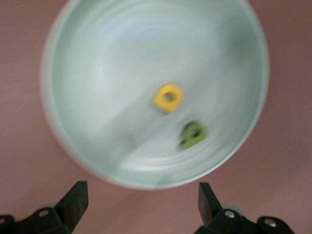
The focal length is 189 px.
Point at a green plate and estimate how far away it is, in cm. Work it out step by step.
Location: (97, 73)
Endpoints: (42, 94), (265, 94)
Apparent size = 265 - 42 = 223 px
Physical size ≈ 21.6 cm
Distance from the camera = focal length · physical size / apparent size = 189 · 21.6 / 223 = 18.3 cm
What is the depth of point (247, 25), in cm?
16.4
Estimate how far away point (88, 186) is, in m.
0.217
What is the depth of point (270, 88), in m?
0.213
